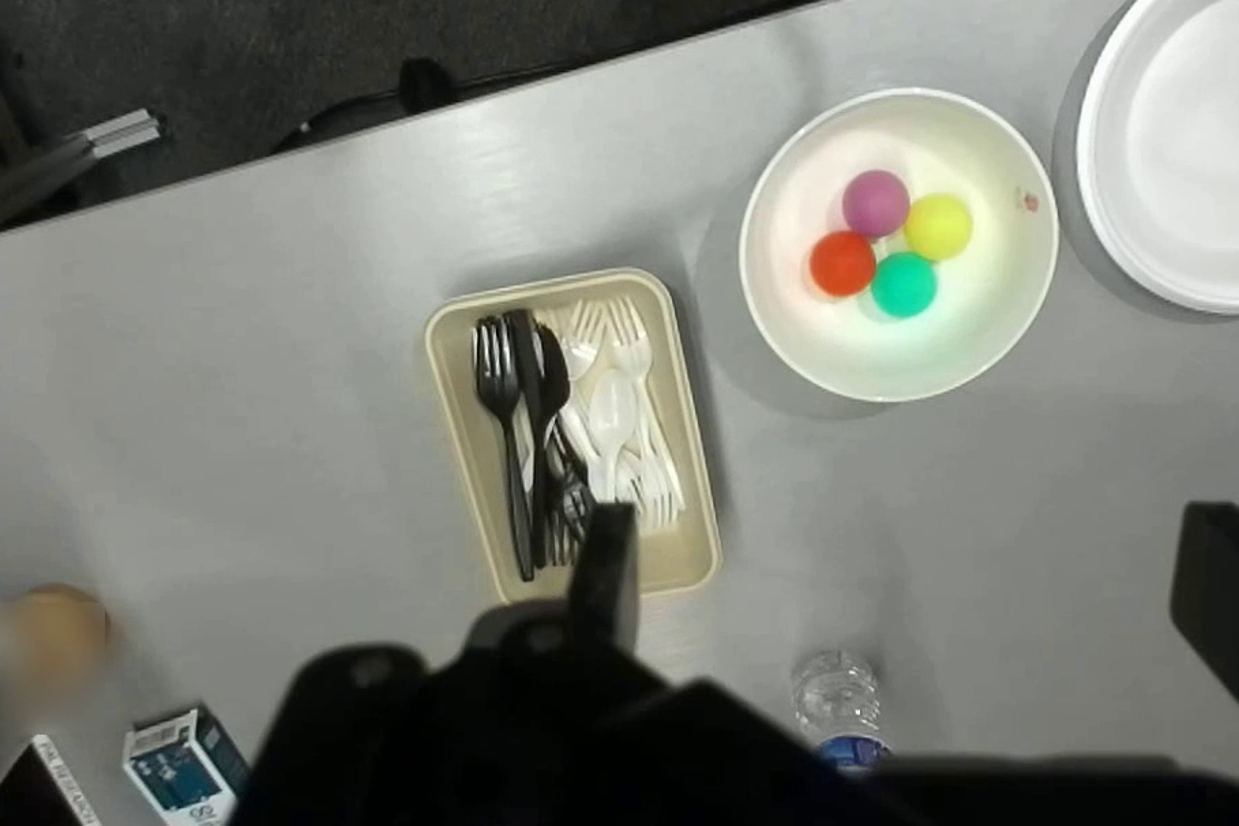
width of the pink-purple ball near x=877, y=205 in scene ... 1.5 in
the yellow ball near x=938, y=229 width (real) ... 1.5 in
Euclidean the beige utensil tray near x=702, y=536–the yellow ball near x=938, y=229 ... 10.0 in
